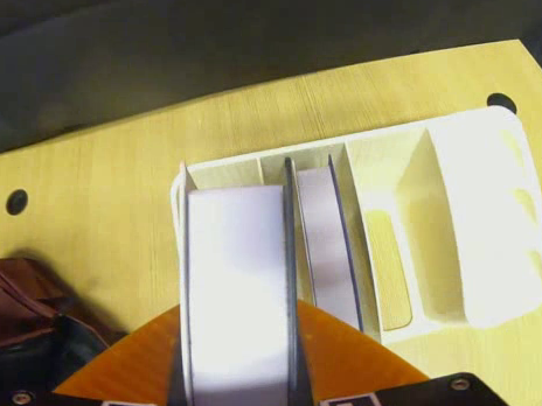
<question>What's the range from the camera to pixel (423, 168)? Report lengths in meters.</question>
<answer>About 0.363 meters.</answer>
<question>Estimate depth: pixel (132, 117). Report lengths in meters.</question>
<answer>About 0.587 meters.</answer>
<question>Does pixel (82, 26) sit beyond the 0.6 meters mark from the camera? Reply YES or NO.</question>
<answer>NO.</answer>
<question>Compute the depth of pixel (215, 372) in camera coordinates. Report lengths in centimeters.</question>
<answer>About 9.8 centimeters.</answer>
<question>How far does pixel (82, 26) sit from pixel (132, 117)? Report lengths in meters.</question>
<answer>About 0.312 meters.</answer>
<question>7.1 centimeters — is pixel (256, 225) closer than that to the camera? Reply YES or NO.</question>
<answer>NO.</answer>
